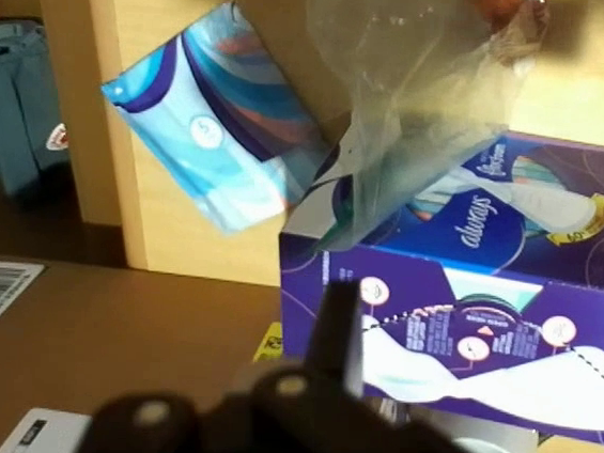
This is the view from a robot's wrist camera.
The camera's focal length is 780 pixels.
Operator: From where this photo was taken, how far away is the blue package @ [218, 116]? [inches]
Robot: 19.6
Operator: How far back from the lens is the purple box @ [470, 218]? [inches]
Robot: 14.7
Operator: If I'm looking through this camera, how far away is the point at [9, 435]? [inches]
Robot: 18.9
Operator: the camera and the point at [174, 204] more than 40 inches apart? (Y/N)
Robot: N.
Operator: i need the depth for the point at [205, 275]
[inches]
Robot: 23.8
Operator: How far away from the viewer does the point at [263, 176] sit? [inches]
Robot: 20.2
